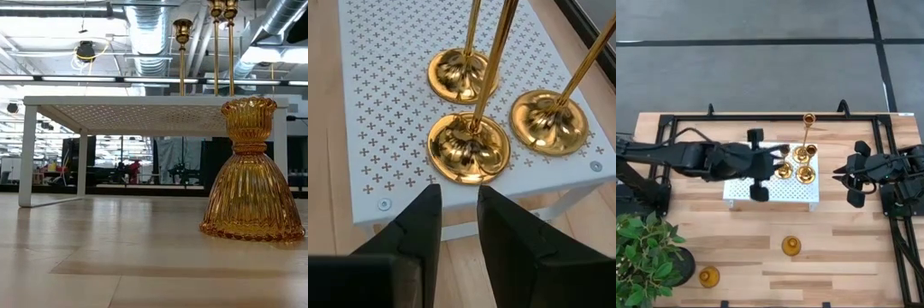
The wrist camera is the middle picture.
How far to the left or right of where the gripper is pointing is the white perforated tray at [395, 90] in mm?
Answer:
Left 42 millimeters
How far must I push the gripper forward so the fingertips line up with the white perforated tray at [395, 90] in mm?
Answer:
Roughly 166 millimeters
Which way, up or down in its own camera frame, should the end effector shift to point directly at the white perforated tray at [395, 90]?
Answer:
Up
